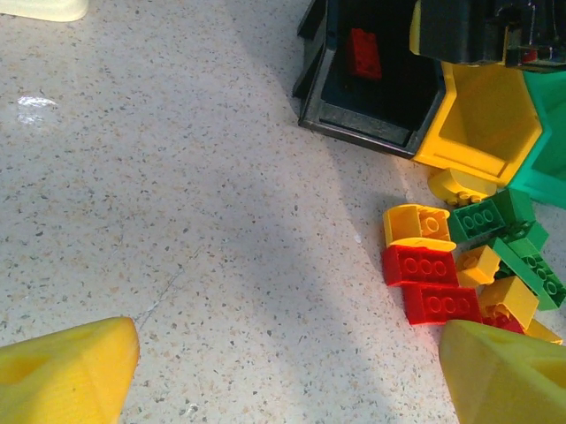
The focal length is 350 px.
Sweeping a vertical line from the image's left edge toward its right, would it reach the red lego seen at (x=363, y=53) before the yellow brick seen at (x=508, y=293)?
Yes
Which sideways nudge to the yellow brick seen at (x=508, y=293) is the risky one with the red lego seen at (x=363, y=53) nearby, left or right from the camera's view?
Left
